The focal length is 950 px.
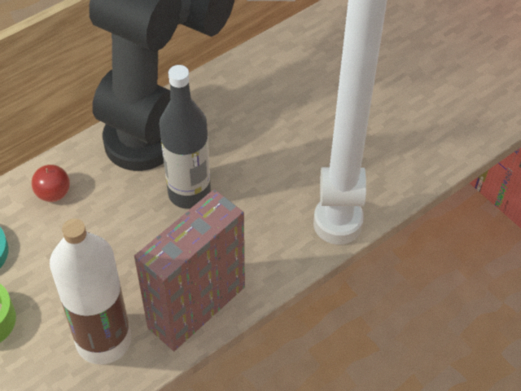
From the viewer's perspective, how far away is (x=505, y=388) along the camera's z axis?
217.1 centimetres

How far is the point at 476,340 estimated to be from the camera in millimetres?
2243

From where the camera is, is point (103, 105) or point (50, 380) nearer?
point (50, 380)

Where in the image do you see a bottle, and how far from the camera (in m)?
(90, 294), 1.302 m

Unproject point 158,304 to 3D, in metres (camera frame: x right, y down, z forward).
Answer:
(-0.150, 0.159, 1.392)

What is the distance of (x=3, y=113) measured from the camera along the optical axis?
73.68 inches

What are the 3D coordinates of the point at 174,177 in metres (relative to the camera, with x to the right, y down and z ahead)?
(-0.143, -0.029, 1.582)

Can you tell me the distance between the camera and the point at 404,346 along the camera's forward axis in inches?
87.90

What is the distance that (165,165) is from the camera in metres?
1.580

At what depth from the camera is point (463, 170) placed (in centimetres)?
170.0

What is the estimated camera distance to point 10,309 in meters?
1.485

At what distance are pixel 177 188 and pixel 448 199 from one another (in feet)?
3.564

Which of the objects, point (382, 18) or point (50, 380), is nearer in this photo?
point (382, 18)

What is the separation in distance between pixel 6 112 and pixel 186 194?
48.7 centimetres

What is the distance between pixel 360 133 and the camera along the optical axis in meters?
1.392

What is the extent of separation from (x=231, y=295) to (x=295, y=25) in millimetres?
645

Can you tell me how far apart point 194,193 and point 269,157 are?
17.5 cm

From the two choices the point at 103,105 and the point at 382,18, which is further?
the point at 103,105
